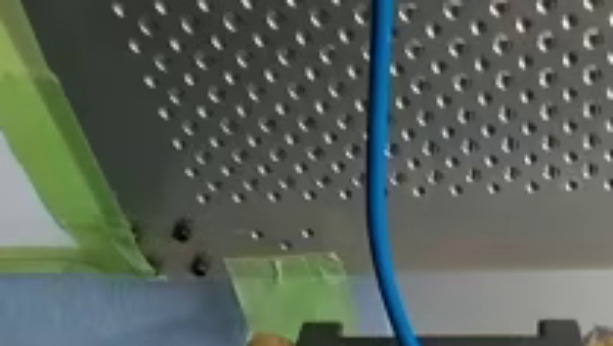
> How far does the point at 277,10 lie from the point of view of this shot? Measure in metres.
About 0.403 metres from the camera.
> Tell me the distance from the camera to the point at 265,51. Measure in metres.
Around 0.419 metres.
> Which is the closer of the two, the point at 350,162 or the point at 1,300?
The point at 350,162, I think.
> How far does the camera sit from the point at 470,162? Measure in metres.
The point at 470,162 sits about 0.443 metres away.
> distance camera the point at 593,139
Measure in metres.
Close to 0.425 metres.
> i need the depth for the point at 259,19
Measure in metres.
Estimated at 0.408 metres.
> distance from the point at 350,162 to the point at 265,51? Measure in metres.
Around 0.075 metres, point to point.
